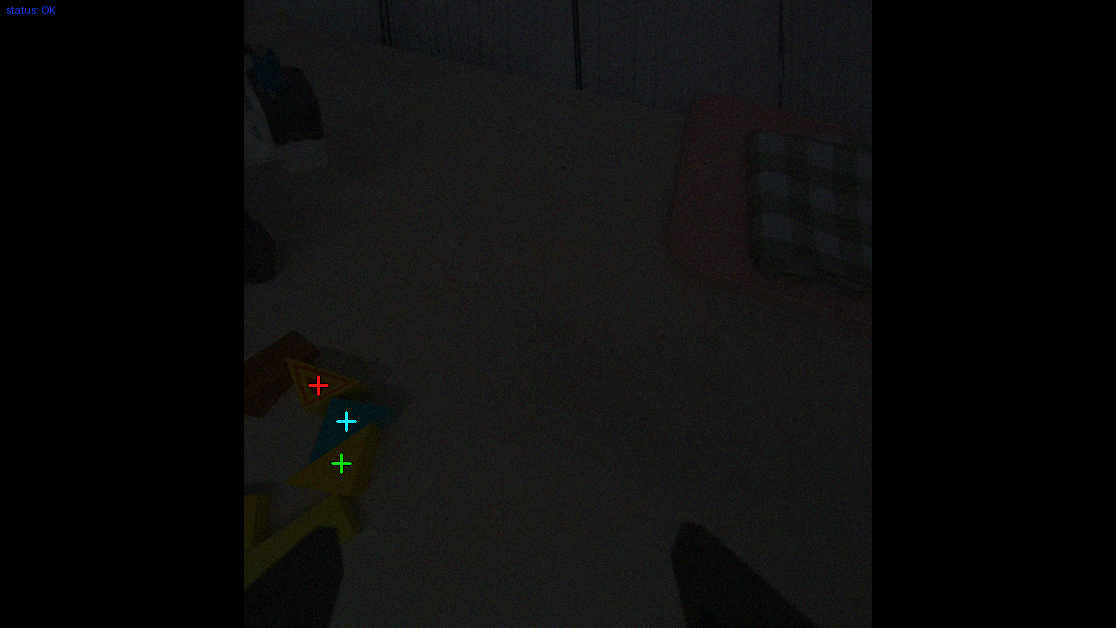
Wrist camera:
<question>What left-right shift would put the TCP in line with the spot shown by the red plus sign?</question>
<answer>13.0 cm left.</answer>
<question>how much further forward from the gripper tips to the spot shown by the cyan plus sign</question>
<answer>Looks like 11.7 cm.</answer>
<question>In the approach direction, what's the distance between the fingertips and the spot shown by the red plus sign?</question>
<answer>That'd be 13.2 cm.</answer>
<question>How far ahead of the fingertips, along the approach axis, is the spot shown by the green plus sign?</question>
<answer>Around 10.0 cm forward.</answer>
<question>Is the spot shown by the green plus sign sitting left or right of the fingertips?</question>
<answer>The answer is left.</answer>
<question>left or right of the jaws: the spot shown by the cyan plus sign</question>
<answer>Left for the spot shown by the cyan plus sign.</answer>
